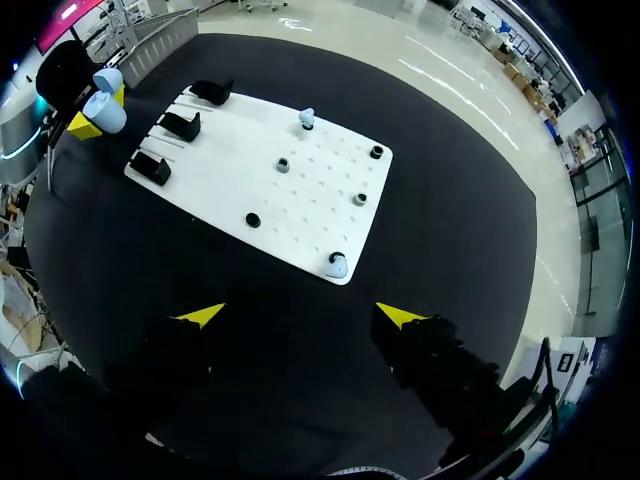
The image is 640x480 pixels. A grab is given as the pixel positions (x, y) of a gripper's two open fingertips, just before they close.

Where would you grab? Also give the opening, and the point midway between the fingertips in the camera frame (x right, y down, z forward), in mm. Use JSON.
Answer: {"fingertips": [[320, 261], [349, 273]], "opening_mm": 28, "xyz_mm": [23, 29, 182]}

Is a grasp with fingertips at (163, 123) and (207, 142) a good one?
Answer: Yes

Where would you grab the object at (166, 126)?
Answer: [[162, 147], [192, 112]]

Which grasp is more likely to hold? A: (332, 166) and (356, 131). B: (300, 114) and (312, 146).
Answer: B

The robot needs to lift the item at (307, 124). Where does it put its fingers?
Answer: [[287, 127], [321, 131]]

